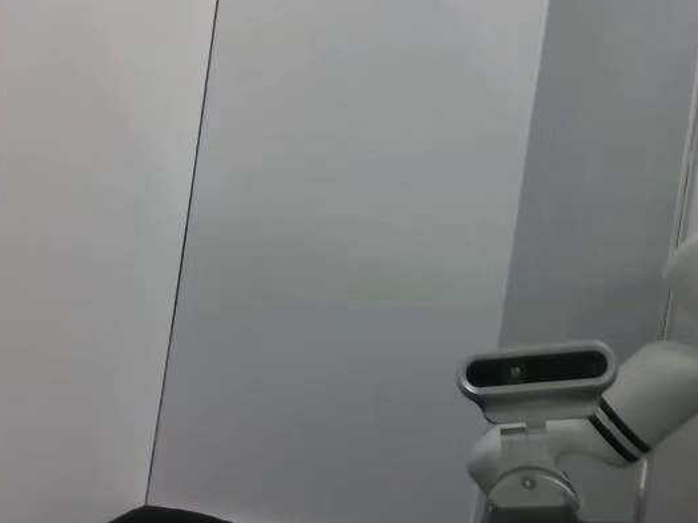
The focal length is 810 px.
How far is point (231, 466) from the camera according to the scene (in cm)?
95.4

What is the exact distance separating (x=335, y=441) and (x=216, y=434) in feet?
0.47

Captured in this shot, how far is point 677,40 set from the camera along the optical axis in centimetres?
88.6

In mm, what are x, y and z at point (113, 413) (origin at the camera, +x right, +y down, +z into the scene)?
(-251, 162, 863)

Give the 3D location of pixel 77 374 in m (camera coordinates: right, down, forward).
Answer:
(-0.261, 0.109, 0.780)

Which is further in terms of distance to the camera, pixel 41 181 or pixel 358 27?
pixel 358 27

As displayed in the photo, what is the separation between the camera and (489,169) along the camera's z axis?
90.7 centimetres

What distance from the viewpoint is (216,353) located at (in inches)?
37.71

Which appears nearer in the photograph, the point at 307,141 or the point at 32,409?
the point at 32,409

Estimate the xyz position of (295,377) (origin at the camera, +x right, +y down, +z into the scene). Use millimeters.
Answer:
(-63, 136, 943)

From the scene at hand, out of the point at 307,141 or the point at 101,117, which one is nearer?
the point at 101,117

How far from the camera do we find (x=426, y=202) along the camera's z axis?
0.92m

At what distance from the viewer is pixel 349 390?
0.93 meters

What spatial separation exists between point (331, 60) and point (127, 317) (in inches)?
14.52

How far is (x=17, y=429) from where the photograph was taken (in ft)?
2.28

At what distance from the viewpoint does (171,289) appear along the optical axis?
95.2cm

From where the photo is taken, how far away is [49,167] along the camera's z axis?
2.250 feet

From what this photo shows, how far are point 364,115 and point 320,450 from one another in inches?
15.38

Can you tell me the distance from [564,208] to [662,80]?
16.9cm

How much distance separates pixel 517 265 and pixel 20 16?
0.56 metres

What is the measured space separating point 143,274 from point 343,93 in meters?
0.30
